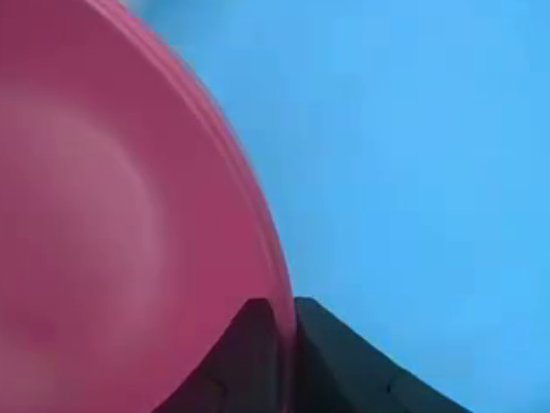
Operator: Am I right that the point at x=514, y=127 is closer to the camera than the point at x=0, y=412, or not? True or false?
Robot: false
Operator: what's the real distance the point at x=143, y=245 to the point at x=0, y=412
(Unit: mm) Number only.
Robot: 58
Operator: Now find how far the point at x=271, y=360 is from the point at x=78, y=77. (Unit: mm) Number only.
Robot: 71
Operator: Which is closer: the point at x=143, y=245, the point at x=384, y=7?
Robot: point at x=143, y=245
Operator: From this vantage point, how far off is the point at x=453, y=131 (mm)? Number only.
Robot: 238
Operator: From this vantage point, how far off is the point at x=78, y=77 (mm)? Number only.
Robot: 112
